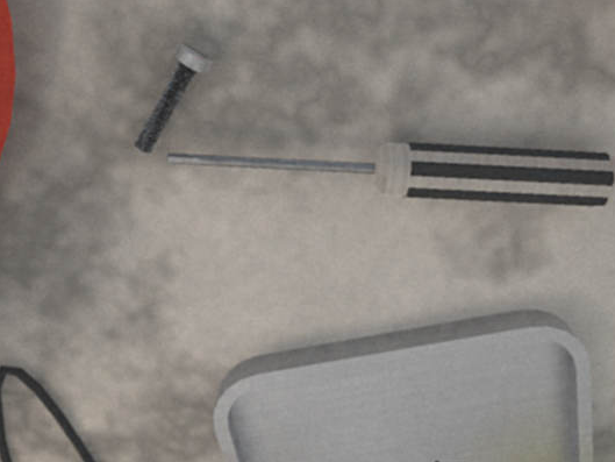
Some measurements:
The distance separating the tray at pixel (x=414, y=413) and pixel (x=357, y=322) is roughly 0.045 meters.
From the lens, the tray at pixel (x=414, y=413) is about 0.250 meters away.
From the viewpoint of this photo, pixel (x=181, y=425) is 0.254 meters away.
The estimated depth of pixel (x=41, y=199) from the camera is 0.215 meters.
